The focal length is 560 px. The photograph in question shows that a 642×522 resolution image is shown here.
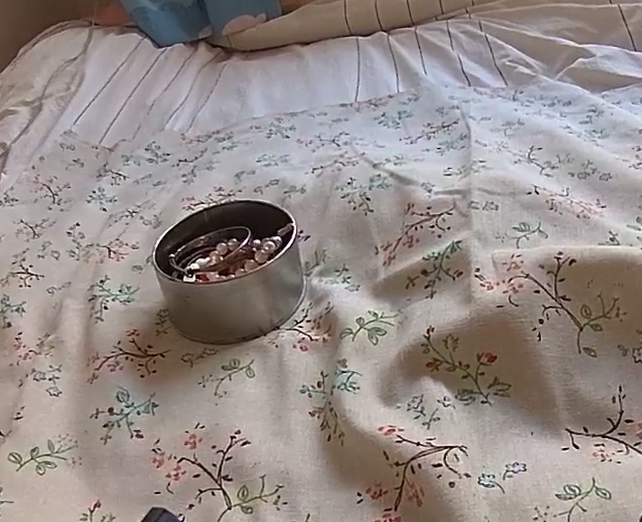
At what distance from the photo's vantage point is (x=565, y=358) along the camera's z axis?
250 millimetres

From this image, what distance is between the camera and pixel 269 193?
479mm

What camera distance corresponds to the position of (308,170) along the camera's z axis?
510mm

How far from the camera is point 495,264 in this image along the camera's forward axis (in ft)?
0.986

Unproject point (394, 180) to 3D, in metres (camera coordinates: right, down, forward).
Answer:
(0.055, -0.063, 0.424)

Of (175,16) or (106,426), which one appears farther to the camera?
(175,16)

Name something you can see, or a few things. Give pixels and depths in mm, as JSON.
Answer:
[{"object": "folded striped quilt", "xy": [436, 3], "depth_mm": 888}]

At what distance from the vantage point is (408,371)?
0.272 m

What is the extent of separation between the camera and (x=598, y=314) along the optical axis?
259 mm

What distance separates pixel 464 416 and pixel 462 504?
0.062 m

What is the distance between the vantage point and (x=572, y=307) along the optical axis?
265 mm

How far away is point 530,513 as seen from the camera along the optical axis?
18.3 cm

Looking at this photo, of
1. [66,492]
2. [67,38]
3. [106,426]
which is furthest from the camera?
[67,38]

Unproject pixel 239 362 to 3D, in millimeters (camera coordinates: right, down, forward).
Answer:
(-48, 58, 321)

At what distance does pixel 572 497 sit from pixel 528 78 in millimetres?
575

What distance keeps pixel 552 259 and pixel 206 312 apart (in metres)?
0.206

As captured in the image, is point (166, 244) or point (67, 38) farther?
point (67, 38)

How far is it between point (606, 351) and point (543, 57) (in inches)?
22.10
